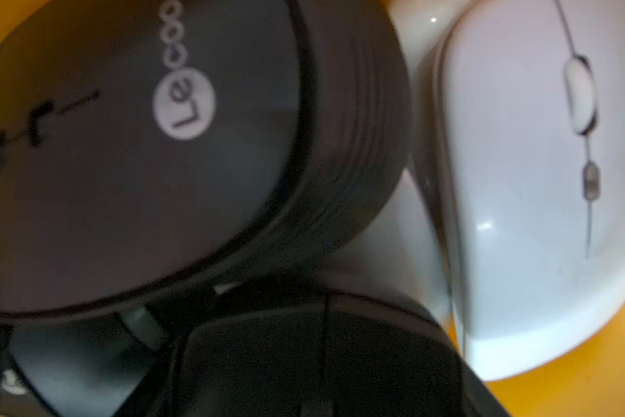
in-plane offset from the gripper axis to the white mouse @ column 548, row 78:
right 5.6 centimeters, up 6.3 centimeters
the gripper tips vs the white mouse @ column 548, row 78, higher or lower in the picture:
lower
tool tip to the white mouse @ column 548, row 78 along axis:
2.4 centimeters
